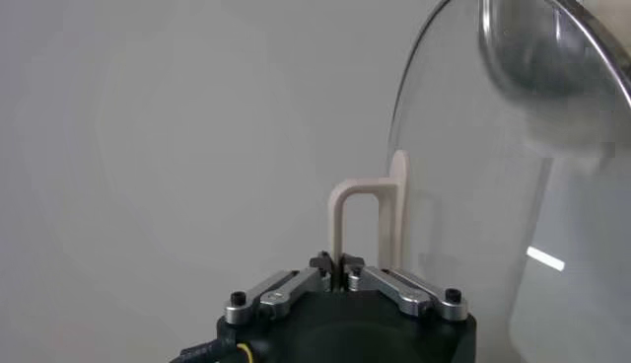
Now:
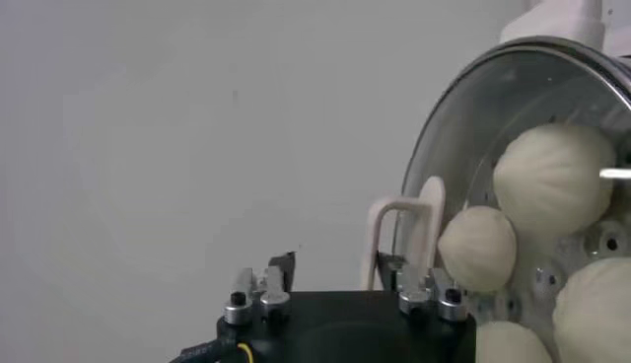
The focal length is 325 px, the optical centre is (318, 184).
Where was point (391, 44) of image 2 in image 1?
out of view
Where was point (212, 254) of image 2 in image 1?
[268, 48]
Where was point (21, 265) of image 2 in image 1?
[87, 73]
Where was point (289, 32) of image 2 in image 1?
out of view
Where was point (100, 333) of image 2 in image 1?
[169, 140]
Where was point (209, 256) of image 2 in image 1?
[265, 52]
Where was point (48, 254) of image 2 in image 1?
[109, 59]
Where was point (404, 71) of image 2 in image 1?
out of view
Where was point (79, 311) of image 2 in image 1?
[147, 117]
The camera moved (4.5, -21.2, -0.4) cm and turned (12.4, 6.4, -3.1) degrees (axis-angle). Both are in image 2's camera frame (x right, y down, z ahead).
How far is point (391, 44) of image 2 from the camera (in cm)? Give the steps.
Same point in image 1: out of view, so can't triangulate
Depth by eye ≈ 51.1 cm
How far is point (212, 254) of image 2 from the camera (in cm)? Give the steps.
Same point in image 1: (268, 48)
Lens distortion: small
With the camera's turn undone = (268, 48) rotated by (-12.4, -6.4, 3.1) degrees = (240, 120)
Disparity in y = 120 - 254 = -134 px
Pixels from centre = 120 - 184 = -64 px
Depth = (focal length · move down - pixels from centre · move ahead) / disparity = (325 · (-21.2) - (-64) · (-0.4)) / (-134) = (-6890 - 25.6) / (-134) = -6915.6 / (-134) = 51.6 cm
